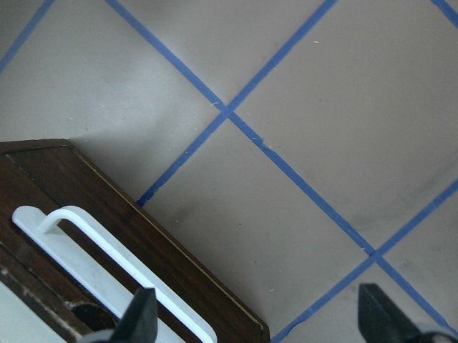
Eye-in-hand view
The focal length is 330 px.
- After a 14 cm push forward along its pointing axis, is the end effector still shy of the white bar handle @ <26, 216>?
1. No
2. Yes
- 1.
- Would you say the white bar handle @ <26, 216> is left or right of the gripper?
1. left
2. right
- 1.
